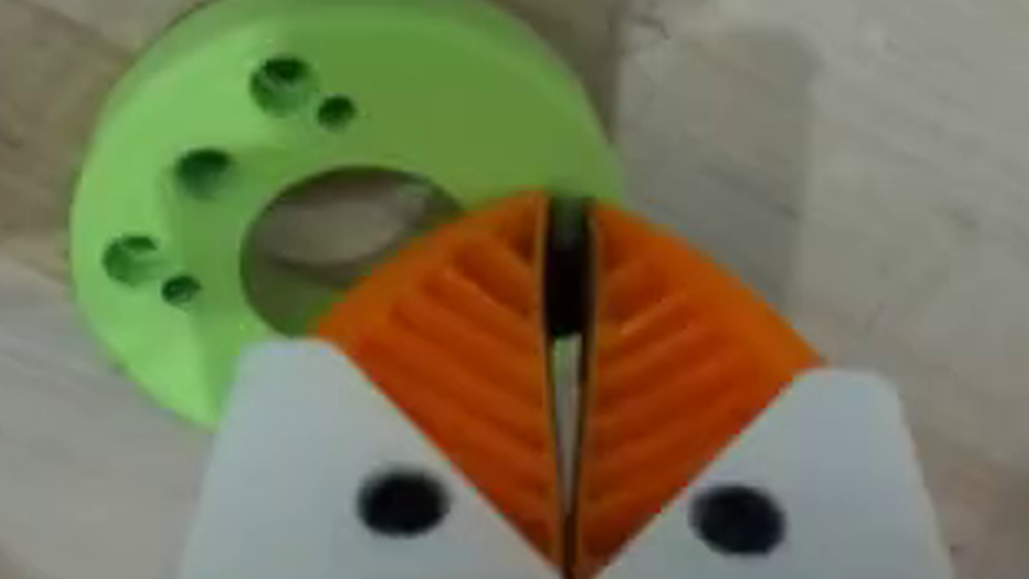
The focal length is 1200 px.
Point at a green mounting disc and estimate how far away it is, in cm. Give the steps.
Position in the image: (327, 74)
Edge pixels: (76, 290), (528, 33)
Span in pixels = sqrt((528 - 76)^2 + (290 - 33)^2) = 520 px
Actual span: about 8.9 cm
Distance = focal length * actual span / span in pixels = 1200 * 8.9 / 520 = 20.5 cm
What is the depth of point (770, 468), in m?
0.122
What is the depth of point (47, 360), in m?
0.215
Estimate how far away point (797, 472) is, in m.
0.121
